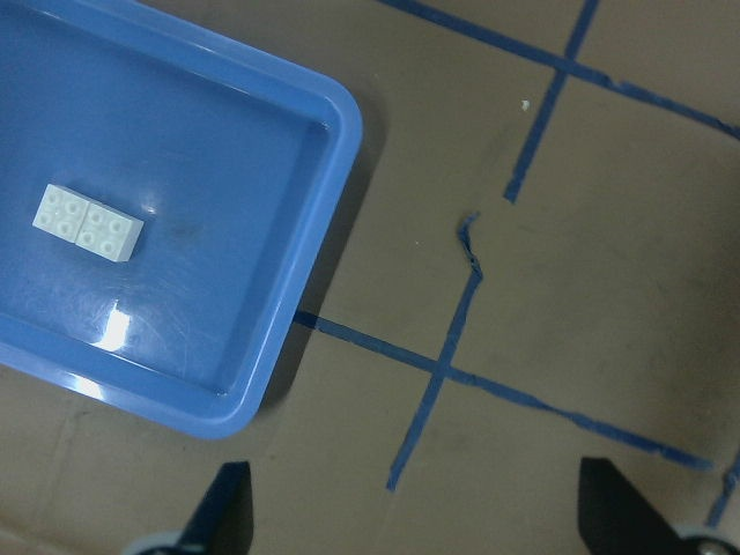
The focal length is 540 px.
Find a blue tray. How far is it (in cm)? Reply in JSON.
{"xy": [212, 139], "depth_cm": 39.2}
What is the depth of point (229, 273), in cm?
39.9
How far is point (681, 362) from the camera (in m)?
0.399
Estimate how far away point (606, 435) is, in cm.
40.4
